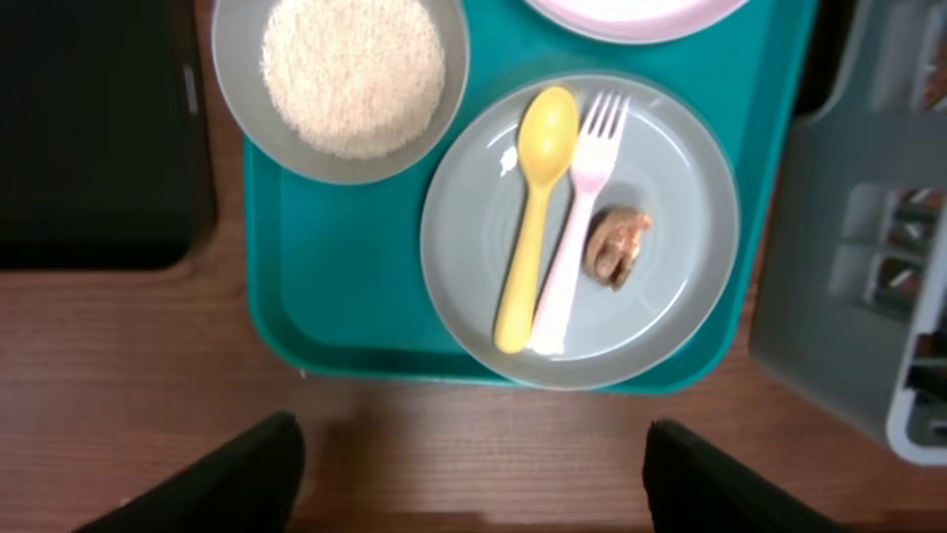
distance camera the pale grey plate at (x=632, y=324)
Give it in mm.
311 millimetres
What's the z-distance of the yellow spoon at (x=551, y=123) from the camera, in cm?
27 centimetres
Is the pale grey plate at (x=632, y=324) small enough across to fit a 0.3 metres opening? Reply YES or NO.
YES
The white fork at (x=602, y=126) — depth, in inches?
11 inches
